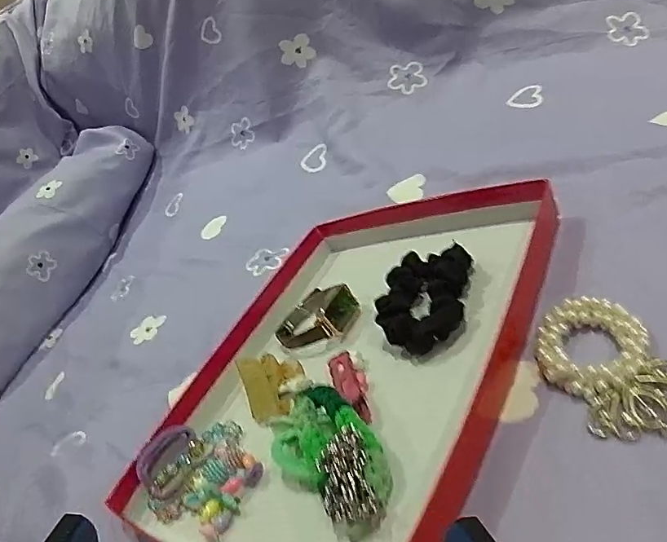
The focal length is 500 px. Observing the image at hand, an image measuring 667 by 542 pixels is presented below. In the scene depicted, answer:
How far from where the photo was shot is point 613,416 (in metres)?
0.18

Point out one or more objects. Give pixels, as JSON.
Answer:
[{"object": "pearl bracelet", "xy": [611, 367]}]

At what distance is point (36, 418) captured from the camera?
45.5cm

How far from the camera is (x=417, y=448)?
0.22m

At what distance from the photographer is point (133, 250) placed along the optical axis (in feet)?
2.21

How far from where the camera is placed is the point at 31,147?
0.83 metres

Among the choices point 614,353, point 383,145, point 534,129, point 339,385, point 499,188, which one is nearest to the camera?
point 614,353

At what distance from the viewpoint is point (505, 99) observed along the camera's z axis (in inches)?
16.86

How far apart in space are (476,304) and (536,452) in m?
0.11

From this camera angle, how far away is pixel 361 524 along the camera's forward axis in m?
0.20

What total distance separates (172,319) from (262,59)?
13.51 inches

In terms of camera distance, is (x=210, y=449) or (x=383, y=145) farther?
(x=383, y=145)

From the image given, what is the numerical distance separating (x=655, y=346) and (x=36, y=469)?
476 mm

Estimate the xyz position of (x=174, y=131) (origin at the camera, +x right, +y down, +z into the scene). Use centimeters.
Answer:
(-23.8, -22.6, 73.9)

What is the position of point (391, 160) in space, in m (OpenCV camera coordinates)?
(0.057, -0.107, 0.477)

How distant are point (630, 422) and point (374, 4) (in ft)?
1.60

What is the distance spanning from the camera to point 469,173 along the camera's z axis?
15.97 inches

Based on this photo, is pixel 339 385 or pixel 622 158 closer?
pixel 339 385
